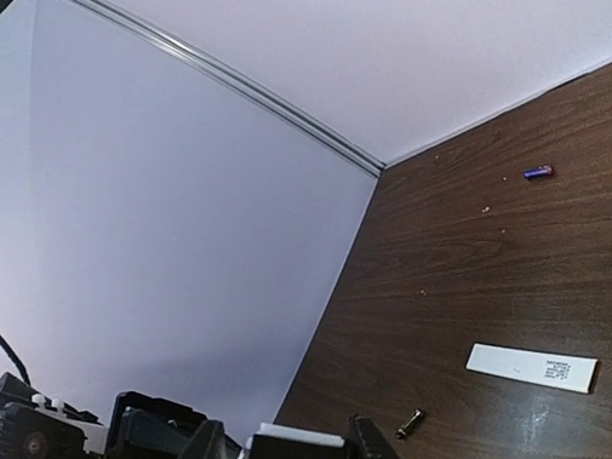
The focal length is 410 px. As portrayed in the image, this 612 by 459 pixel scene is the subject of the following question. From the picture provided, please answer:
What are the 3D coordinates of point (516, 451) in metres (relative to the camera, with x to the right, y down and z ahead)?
(0.187, 0.194, 0.293)

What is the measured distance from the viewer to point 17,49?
0.659 metres

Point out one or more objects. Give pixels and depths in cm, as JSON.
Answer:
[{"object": "dark battery", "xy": [410, 423], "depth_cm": 42.0}, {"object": "white strip", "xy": [531, 368], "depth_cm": 32.7}, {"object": "bluish battery", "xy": [538, 172], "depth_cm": 43.5}]

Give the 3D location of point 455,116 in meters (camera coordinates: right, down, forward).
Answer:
(0.258, -0.191, 0.658)

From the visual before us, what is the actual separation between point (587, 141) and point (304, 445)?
466mm

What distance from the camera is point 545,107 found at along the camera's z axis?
18.86 inches

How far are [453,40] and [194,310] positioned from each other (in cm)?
63.8

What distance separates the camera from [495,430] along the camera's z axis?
0.327 meters

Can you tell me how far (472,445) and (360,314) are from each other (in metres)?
0.338

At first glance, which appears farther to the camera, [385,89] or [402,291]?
[385,89]

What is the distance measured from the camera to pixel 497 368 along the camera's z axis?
0.364m

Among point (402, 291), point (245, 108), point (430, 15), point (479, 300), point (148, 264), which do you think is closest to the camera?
point (479, 300)

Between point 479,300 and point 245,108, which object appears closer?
point 479,300

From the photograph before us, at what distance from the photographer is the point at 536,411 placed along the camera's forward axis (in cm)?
30.0

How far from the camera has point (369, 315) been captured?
63.8 centimetres

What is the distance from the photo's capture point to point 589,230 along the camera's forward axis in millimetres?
341

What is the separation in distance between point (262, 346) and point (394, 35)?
23.99 inches

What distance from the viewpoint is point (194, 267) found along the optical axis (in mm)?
760
